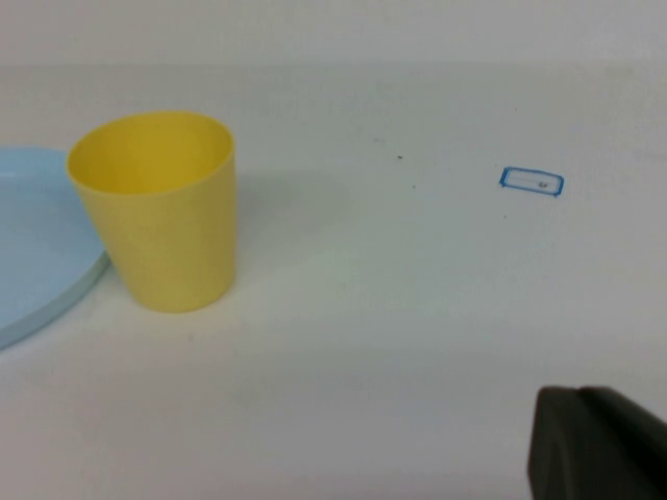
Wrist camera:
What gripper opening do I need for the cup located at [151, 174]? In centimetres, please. 6.6
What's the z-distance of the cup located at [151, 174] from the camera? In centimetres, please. 33.8
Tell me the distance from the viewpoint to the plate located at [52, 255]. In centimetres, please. 35.5
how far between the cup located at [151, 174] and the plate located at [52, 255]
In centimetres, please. 7.6
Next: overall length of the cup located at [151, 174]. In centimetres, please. 10.2
